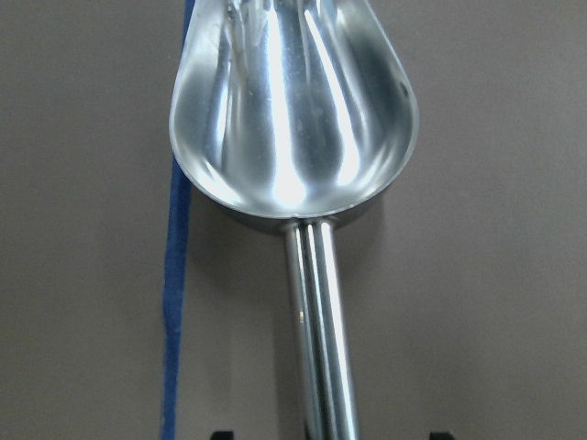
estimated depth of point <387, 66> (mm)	199
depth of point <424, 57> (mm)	222
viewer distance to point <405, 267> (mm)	197
